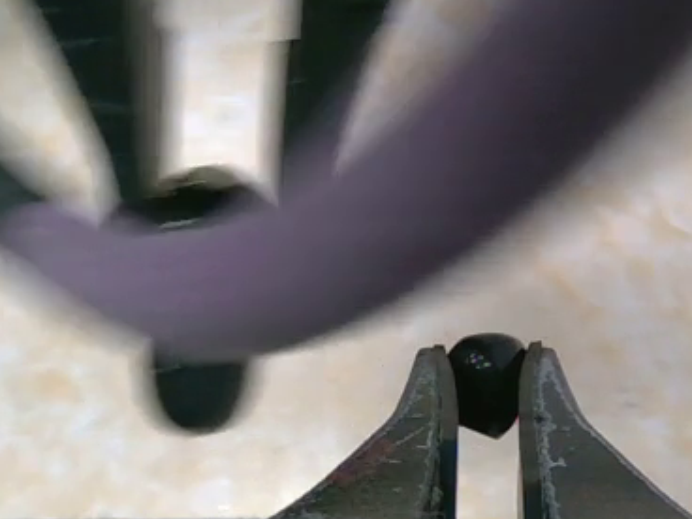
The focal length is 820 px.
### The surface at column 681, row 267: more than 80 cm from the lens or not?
No

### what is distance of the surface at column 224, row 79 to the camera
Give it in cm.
Around 41.7 cm.

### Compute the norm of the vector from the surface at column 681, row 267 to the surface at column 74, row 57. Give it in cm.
My estimate is 27.7 cm.

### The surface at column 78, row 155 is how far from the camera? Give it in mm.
Looks like 417 mm.

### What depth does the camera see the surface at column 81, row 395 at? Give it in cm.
That's 37.5 cm.

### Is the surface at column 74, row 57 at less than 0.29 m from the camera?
Yes

